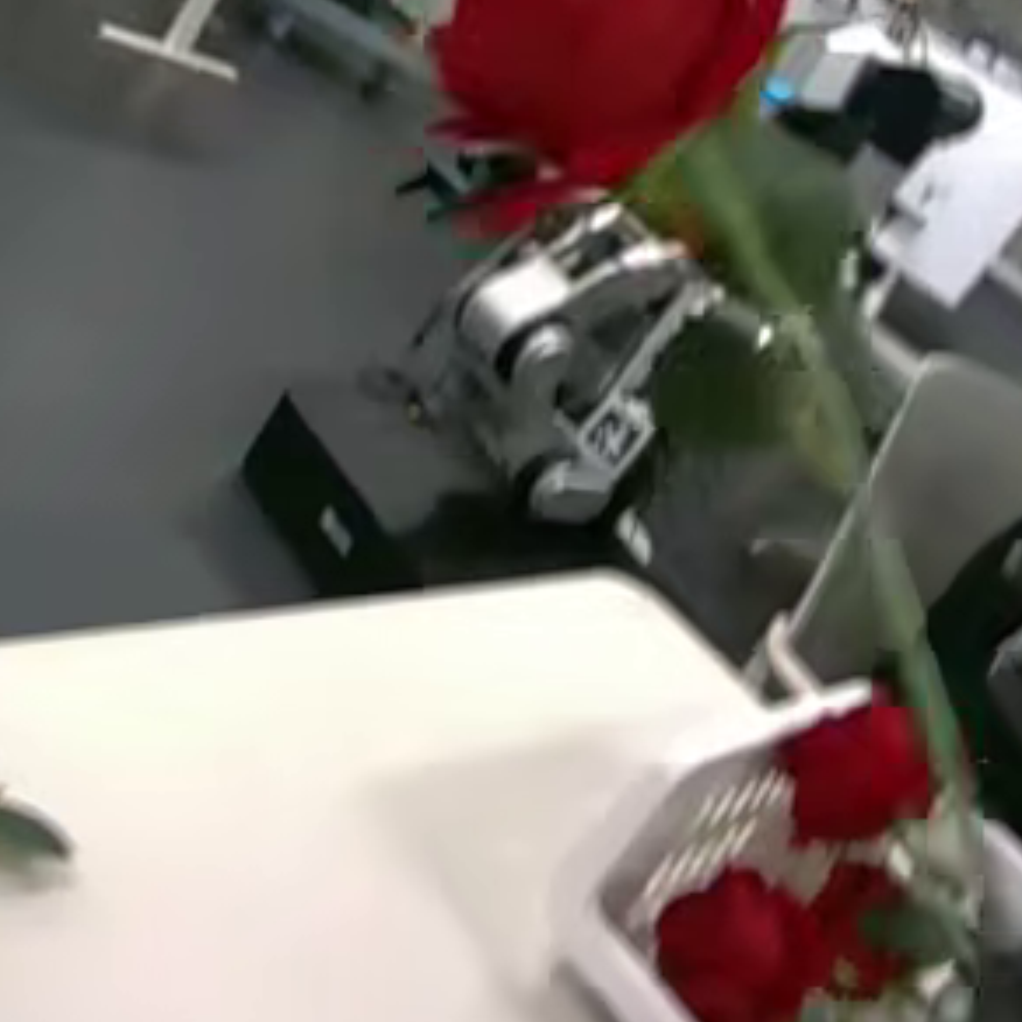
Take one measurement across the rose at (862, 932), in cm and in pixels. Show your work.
Actual size ≈ 7.1 cm
Endpoints: (852, 861), (873, 999)
Apparent size = √((873 - 852)² + (999 - 861)²) = 140 px
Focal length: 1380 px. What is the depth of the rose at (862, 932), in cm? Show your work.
Depth = focal length × actual size / apparent size = 1380 × 7.1 / 140 = 70.0 cm
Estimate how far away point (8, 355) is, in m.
2.465
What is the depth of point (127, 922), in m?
0.534
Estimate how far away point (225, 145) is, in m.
4.243
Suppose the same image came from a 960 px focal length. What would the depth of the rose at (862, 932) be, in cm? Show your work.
Depth = focal length × actual size / apparent size = 960 × 7.1 / 140 = 48.7 cm
